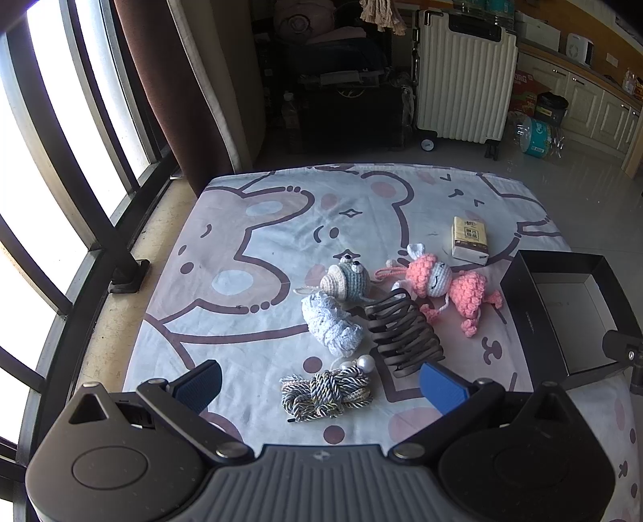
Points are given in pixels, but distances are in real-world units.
distance from pixel (x=490, y=367) to pixel (x=152, y=359) is roughly 16.8 inches
Relative to the camera, pixel (x=152, y=359) sits at a depth of 13.8 inches.
Measured from the camera, pixel (x=490, y=367) is 11.9 inches away.
Pixel (x=106, y=413) has a depth from the camera of 2.5 inches.
The segment joining pixel (x=413, y=94) and pixel (x=308, y=406) has a length of 39.5 inches.
The depth of pixel (x=413, y=94) is 32.1 inches.
